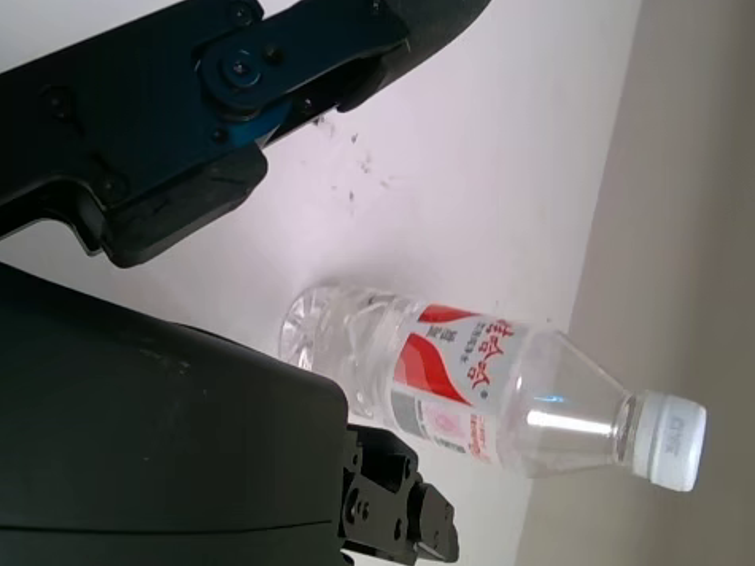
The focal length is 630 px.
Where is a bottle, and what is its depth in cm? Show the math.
Position in the image: (495, 390)
Endpoints: (281, 345), (703, 438)
Apparent size = sqrt((703 - 281)^2 + (438 - 345)^2) = 432 px
Real size ≈ 17.0 cm
Distance from the camera = focal length * real size / apparent size = 630 * 17.0 / 432 = 24.8 cm
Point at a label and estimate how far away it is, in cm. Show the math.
Position in the image: (456, 358)
Endpoints: (440, 444), (470, 313)
Apparent size = sqrt((470 - 440)^2 + (444 - 313)^2) = 134 px
Real size ≈ 5.3 cm
Distance from the camera = focal length * real size / apparent size = 630 * 5.3 / 134 = 24.9 cm
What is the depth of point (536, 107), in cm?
50.8
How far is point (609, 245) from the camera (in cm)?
68.1
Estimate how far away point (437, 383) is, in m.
0.240
